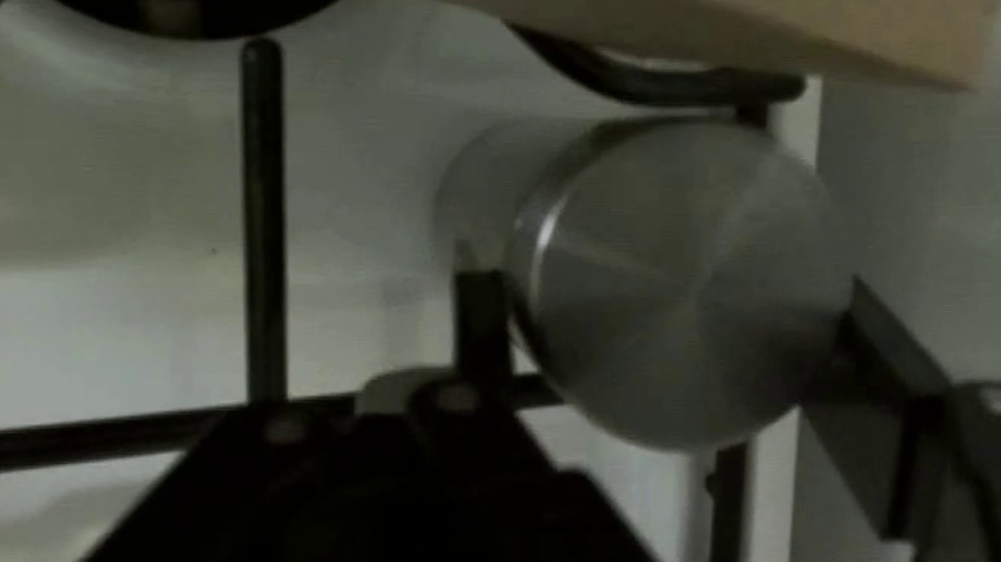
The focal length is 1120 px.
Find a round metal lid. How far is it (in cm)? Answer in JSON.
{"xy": [674, 259], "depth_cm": 14.8}
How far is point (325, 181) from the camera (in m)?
0.236
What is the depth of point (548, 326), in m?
0.148
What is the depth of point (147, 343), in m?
0.228
